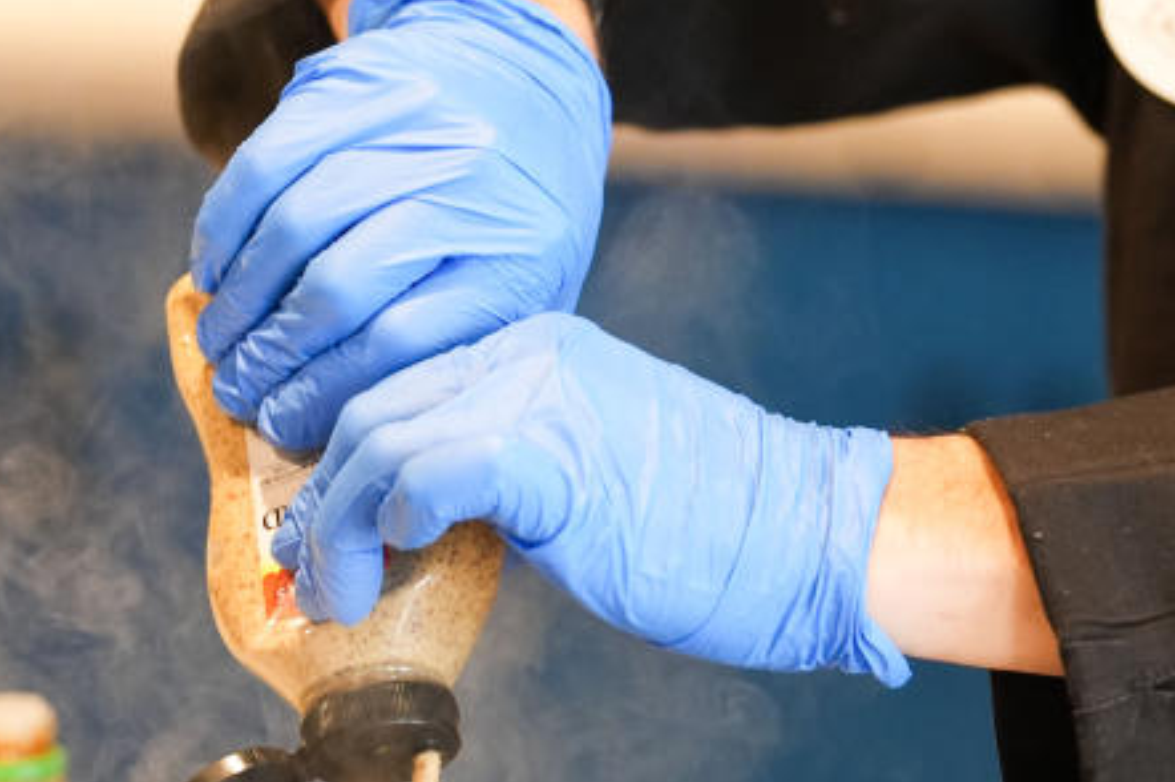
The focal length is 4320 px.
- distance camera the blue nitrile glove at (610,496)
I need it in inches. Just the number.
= 45
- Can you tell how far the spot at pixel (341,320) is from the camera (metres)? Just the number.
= 1.17
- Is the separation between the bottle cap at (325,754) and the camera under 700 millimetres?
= no
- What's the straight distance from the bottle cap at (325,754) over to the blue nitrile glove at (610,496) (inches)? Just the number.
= 4
